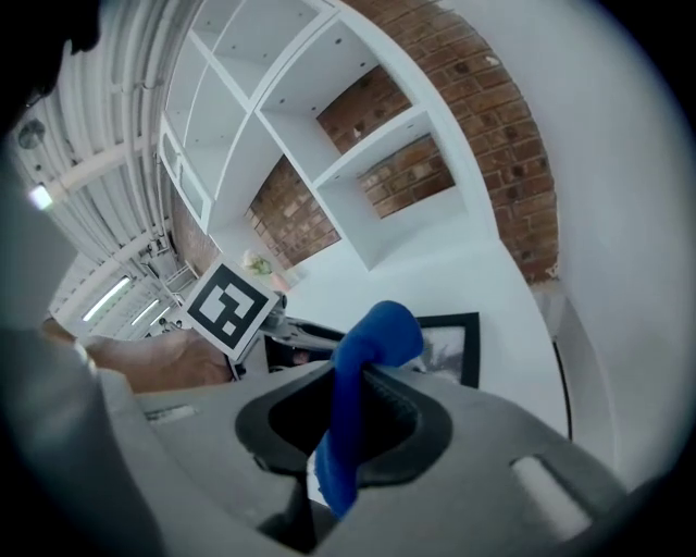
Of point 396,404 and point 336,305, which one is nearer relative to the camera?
point 396,404

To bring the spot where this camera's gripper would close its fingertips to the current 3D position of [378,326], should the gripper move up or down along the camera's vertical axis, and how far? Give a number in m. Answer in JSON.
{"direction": "up", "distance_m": 0.019}

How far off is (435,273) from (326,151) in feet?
1.406

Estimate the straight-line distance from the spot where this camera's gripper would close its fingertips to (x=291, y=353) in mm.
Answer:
58

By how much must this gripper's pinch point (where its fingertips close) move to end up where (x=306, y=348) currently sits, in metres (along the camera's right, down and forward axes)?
(-0.032, 0.011, 0.034)

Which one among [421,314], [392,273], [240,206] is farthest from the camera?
[240,206]

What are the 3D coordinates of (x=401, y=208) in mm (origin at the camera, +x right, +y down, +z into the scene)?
(196, -260, 572)

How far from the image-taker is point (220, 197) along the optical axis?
509mm

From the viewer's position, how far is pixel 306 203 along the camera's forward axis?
0.734 m

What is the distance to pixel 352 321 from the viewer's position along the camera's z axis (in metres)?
0.297

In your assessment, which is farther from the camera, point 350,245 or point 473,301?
point 350,245

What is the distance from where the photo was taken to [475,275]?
0.679ft

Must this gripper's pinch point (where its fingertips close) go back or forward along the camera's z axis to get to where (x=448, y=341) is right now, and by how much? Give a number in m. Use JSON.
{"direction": "forward", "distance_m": 0.043}

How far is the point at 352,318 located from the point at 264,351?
0.205 meters

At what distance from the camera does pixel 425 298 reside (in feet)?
0.777

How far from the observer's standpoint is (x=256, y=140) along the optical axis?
366 mm

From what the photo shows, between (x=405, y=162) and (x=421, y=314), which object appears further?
(x=405, y=162)

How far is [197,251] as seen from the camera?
6.259 feet

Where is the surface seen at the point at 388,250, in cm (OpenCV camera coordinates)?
(11.0, -7.5, 44.7)

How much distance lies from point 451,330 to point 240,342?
0.200 m

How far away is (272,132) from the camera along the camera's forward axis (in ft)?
0.894

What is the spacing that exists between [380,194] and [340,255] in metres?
0.299

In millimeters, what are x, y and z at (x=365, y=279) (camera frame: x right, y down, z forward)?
(42, 3, 413)

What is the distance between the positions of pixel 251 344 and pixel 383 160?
62.4 cm

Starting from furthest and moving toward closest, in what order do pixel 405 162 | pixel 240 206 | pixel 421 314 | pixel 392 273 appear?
pixel 240 206, pixel 405 162, pixel 392 273, pixel 421 314

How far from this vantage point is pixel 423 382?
0.070 m

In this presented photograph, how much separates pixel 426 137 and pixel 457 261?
43.2cm
